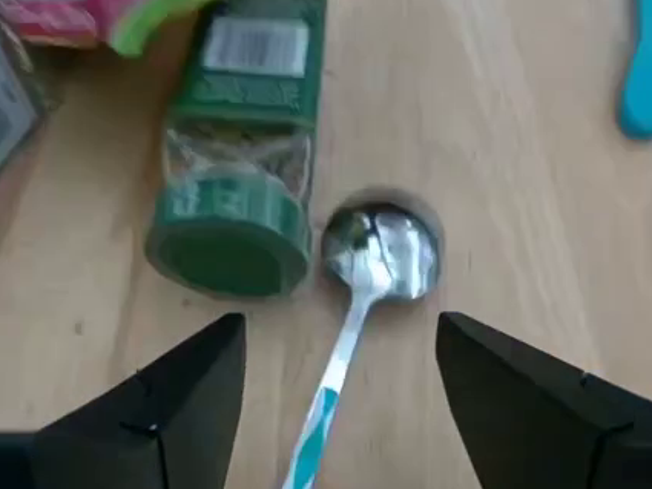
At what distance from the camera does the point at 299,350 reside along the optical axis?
5.73 inches

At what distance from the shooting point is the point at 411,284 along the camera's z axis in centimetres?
15.3

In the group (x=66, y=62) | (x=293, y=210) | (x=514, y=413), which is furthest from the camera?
(x=66, y=62)

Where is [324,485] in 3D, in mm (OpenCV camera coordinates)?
(-1, 62, 128)

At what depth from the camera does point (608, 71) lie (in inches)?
8.66

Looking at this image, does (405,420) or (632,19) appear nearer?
(405,420)

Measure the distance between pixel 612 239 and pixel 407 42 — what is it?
117 mm

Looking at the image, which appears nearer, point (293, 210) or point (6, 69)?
point (293, 210)

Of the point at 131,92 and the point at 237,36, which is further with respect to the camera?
the point at 131,92

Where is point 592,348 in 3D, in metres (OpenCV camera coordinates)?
(0.080, 0.031, 0.154)

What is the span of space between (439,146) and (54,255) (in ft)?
0.463

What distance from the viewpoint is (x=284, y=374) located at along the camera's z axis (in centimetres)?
14.1

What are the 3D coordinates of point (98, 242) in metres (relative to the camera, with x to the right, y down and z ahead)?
(-0.075, 0.000, 0.158)

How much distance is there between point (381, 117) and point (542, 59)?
0.083 meters

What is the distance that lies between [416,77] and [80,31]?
5.26 inches

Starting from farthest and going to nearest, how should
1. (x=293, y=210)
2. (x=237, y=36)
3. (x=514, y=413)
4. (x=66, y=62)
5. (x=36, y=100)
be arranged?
(x=66, y=62) → (x=36, y=100) → (x=237, y=36) → (x=293, y=210) → (x=514, y=413)

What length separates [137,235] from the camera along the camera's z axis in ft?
0.526

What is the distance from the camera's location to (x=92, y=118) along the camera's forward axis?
184mm

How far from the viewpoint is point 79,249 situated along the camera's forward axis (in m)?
0.156

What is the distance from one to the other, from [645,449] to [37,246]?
164 millimetres

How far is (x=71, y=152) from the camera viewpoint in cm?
17.5

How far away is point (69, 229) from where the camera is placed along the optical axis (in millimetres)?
159

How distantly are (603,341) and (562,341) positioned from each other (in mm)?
13
